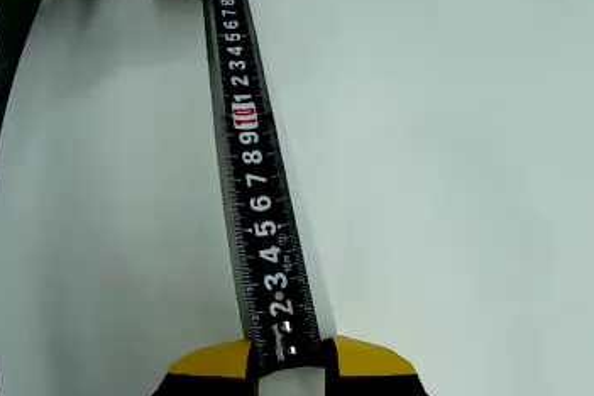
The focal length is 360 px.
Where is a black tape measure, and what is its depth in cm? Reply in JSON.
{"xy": [268, 261], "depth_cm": 11.8}
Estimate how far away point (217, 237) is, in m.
0.143
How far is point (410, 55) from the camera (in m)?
0.176
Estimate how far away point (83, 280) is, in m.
0.136
